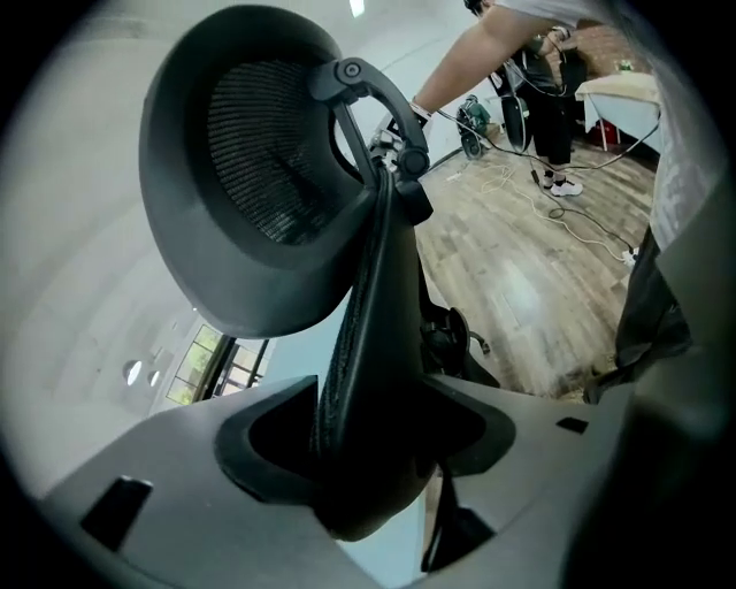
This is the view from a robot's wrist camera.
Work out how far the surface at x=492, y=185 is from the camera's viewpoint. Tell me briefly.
Approximately 1.71 metres.

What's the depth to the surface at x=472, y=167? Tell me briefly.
It's about 2.30 metres away.

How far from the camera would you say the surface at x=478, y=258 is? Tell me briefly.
Its depth is about 1.32 metres.

